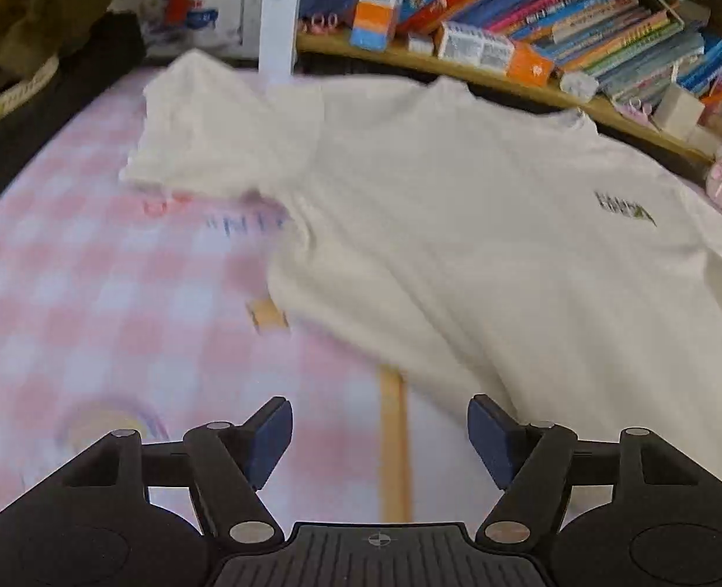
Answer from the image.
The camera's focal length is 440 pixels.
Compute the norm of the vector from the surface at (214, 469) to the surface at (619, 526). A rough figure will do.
75 mm or so.
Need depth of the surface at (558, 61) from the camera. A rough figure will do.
Looks like 488 mm.
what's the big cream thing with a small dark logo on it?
a shirt
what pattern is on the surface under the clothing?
It's a pink and white check with some printed designs on it.
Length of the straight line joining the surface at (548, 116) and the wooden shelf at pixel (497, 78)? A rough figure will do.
The distance is about 91 mm.
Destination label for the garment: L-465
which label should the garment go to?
It should go to L-465.
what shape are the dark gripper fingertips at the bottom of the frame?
They're angled, roughly rectangular pads.
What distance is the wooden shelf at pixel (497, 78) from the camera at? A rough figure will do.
Approximately 460 mm.
